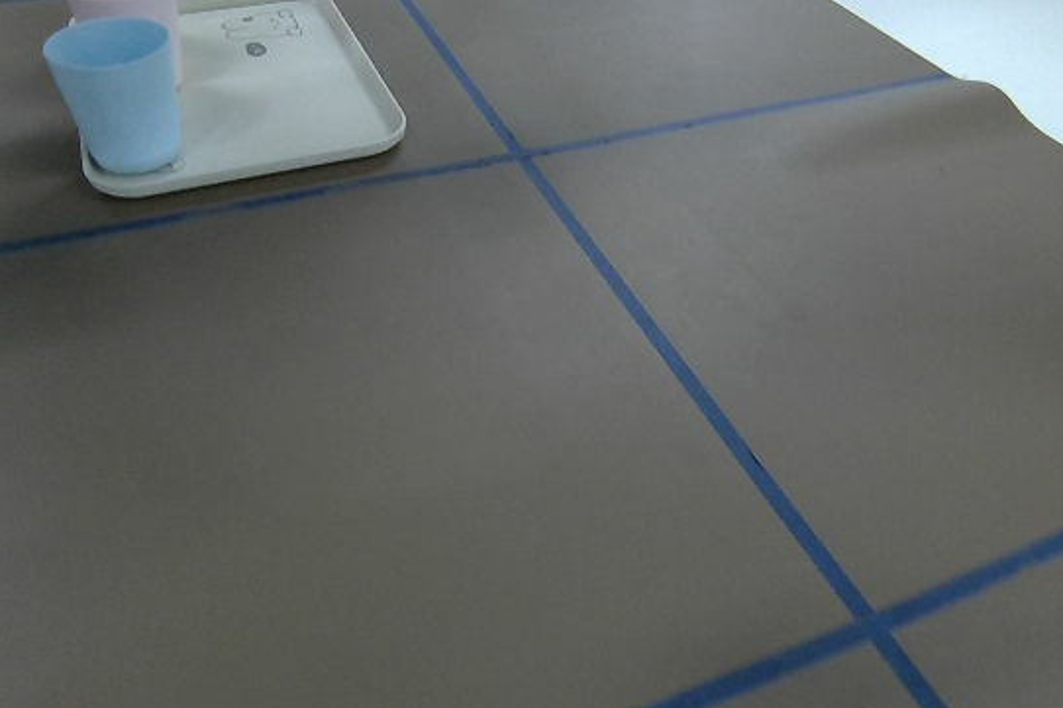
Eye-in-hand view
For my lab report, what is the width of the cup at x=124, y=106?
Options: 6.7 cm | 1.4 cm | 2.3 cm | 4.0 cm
6.7 cm
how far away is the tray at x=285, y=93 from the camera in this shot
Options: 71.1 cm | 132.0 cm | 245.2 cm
71.1 cm
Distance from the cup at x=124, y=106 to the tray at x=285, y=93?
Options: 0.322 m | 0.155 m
0.155 m
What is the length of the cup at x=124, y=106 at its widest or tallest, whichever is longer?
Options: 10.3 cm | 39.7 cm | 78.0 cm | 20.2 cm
10.3 cm
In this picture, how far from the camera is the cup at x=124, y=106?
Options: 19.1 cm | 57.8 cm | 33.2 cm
57.8 cm
